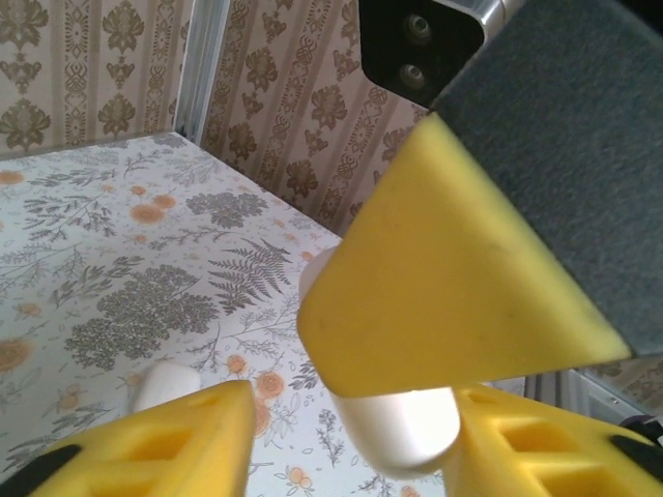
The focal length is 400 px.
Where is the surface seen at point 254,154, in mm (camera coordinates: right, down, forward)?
(-152, -178, 760)

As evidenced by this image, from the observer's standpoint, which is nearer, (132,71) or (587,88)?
(587,88)

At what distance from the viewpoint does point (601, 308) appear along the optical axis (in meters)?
0.042

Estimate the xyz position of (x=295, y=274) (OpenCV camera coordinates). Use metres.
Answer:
(-0.053, 0.035, 0.543)

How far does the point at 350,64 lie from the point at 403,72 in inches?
20.98

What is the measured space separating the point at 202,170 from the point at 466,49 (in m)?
0.616

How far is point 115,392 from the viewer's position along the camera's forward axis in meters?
0.333

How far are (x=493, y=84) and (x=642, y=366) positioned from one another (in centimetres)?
70.8

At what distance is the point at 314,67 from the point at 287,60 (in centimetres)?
5.2

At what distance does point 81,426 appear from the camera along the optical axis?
303 millimetres

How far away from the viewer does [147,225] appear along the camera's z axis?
0.509 meters

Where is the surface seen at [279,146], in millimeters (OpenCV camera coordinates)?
(-101, -185, 729)

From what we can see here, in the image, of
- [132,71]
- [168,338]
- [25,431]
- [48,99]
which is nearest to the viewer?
[25,431]

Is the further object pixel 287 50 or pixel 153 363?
pixel 287 50

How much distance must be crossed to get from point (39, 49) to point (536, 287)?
662mm

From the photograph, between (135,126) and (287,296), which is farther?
(135,126)

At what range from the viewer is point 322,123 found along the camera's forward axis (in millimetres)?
673

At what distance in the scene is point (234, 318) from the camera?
444 millimetres

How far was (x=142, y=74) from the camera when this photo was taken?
2.145 ft

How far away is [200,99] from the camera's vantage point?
2.464 feet

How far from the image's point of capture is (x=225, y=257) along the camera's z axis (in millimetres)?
518

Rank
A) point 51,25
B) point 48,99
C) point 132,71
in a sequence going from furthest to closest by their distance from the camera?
point 132,71
point 48,99
point 51,25

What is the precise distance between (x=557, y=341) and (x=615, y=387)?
720 millimetres
